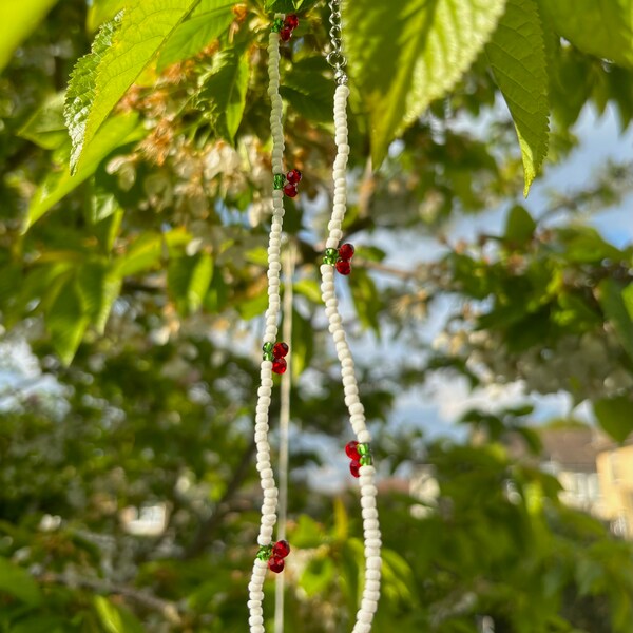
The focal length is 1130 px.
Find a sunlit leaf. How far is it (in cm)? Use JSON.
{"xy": [88, 167], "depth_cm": 35.9}
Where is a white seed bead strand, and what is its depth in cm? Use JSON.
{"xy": [269, 339], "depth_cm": 28.3}
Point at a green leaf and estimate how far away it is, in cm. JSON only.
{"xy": [87, 87], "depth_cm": 25.7}
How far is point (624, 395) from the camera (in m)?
0.497
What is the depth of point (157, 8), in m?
0.237
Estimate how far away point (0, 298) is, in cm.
52.9
